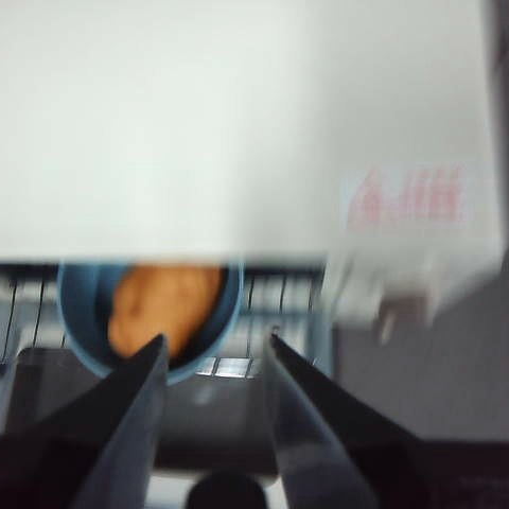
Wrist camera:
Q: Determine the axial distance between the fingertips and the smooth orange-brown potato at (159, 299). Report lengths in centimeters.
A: 13.9 cm
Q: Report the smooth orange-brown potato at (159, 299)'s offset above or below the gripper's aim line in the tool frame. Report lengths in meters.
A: 0.056 m down
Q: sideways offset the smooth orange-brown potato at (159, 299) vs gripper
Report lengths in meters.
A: 0.036 m left
